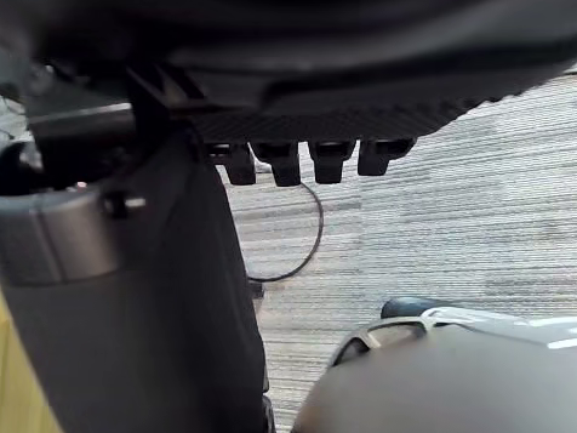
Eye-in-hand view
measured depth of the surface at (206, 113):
6.2 cm
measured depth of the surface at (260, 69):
5.0 cm
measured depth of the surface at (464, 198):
56.0 cm
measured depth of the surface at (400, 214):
58.9 cm
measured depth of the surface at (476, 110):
58.4 cm
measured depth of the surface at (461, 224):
55.3 cm
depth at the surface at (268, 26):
4.4 cm
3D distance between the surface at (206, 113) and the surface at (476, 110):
62.6 cm
